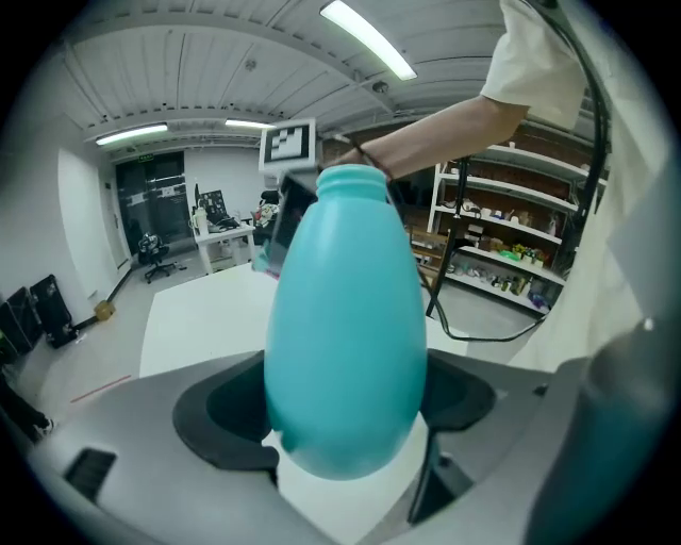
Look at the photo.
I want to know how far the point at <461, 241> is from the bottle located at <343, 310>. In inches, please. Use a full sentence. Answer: The point at <461, 241> and the bottle located at <343, 310> are 104.7 in apart.
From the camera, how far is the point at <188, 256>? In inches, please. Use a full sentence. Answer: The point at <188, 256> sits 121.1 in from the camera.
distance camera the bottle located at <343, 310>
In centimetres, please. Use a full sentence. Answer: The bottle located at <343, 310> has a depth from the camera of 4.9 cm.
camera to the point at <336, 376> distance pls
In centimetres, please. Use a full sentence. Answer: Seen from the camera, the point at <336, 376> lies at a depth of 4.5 cm.
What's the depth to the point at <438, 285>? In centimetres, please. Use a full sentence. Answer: From the lens, the point at <438, 285> is about 153.1 cm away.
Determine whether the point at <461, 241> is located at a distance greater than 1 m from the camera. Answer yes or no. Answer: Yes.
